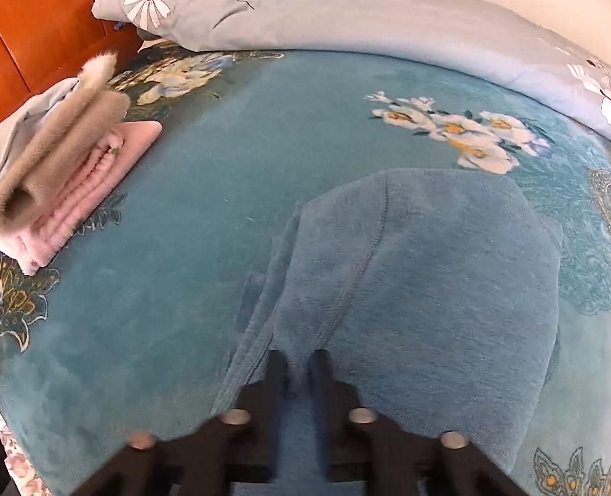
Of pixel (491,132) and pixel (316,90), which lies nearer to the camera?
pixel (491,132)

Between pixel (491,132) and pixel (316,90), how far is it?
about 208 millimetres

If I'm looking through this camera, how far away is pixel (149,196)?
about 253 millimetres

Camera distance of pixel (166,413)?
about 141 millimetres

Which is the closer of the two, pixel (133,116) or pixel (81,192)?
pixel (81,192)

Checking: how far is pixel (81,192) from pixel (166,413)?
about 241 millimetres

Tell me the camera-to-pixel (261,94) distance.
about 340 millimetres

